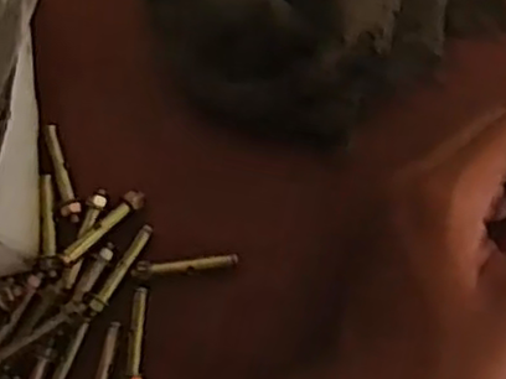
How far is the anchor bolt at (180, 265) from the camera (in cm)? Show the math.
Opposite edges: (133, 272), (239, 262)
True size ≈ 4.7 cm
Size in pixels = √((239 − 133)² + (272 − 262)²) = 106 px
Focal length ≈ 840 px
Depth = focal length × true size / size in pixels = 840 × 4.7 / 106 = 37.2 cm
